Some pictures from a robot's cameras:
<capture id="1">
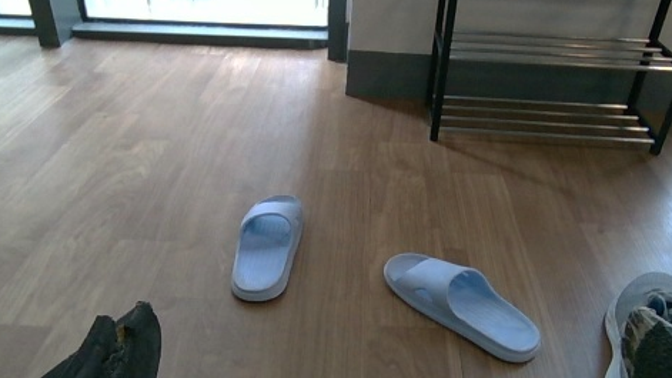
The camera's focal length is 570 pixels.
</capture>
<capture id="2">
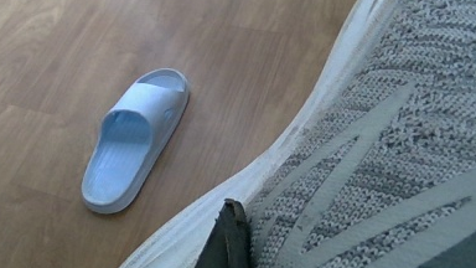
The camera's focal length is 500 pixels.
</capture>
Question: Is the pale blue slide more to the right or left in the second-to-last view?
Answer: Right

